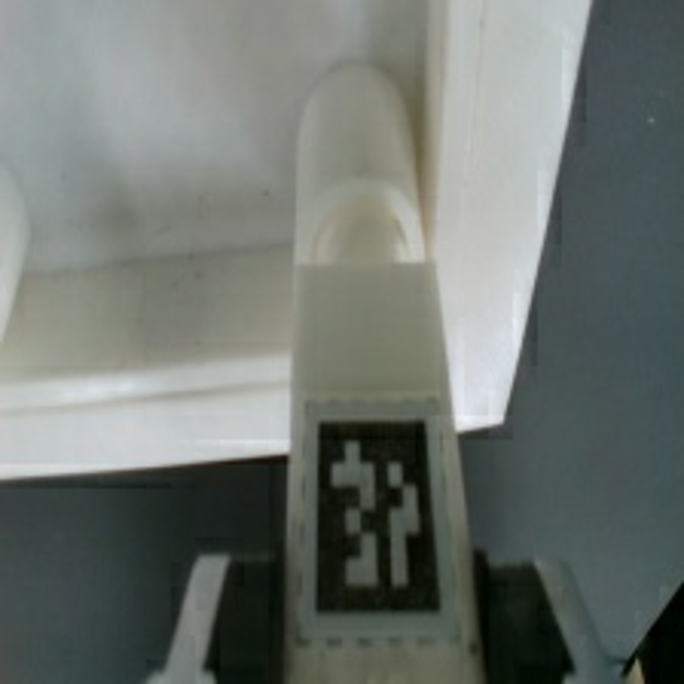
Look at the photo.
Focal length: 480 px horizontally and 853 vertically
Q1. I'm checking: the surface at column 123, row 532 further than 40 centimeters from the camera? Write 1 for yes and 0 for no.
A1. 0

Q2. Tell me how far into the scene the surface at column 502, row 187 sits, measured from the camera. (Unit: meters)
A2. 0.115 meters

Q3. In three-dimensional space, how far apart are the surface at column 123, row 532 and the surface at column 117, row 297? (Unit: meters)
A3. 0.120 meters

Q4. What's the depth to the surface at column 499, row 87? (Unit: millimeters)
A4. 103 millimeters

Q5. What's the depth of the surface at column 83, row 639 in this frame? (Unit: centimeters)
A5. 30.6 centimeters

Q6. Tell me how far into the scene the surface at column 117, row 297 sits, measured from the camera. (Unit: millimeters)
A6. 153 millimeters

